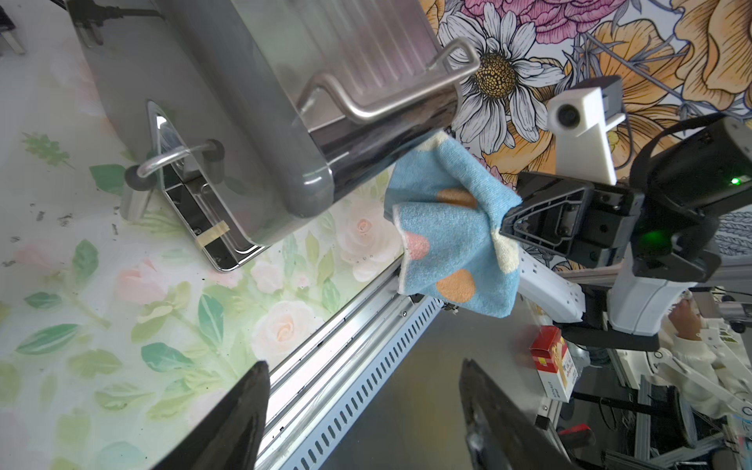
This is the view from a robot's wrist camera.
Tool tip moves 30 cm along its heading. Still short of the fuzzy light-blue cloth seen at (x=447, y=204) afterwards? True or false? False
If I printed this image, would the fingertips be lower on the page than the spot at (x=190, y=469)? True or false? False
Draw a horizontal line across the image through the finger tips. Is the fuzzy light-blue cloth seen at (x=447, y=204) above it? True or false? True
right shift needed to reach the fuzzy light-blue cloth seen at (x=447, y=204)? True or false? True
